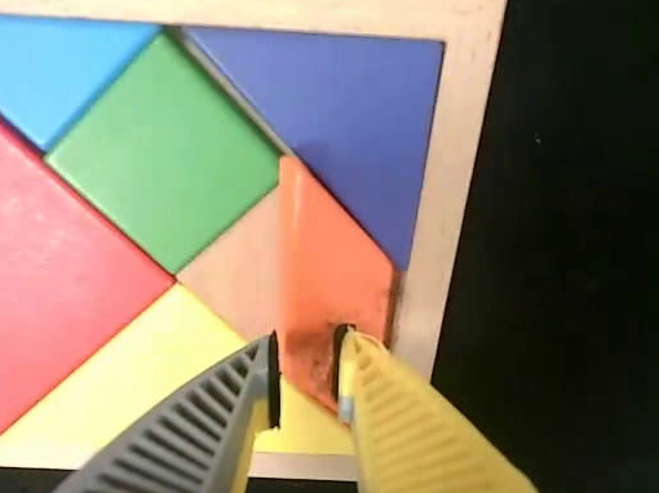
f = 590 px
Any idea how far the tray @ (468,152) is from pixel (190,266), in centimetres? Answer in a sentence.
Going straight from the tray @ (468,152) to pixel (190,266) covers 6.4 cm.
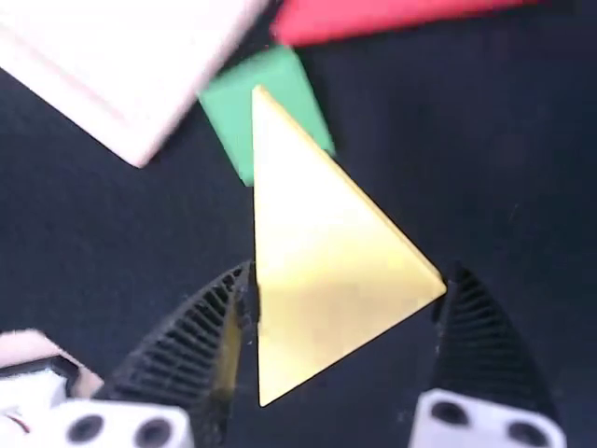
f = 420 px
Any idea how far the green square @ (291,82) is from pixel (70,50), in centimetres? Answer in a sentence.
Going straight from the green square @ (291,82) to pixel (70,50) covers 7.7 cm.
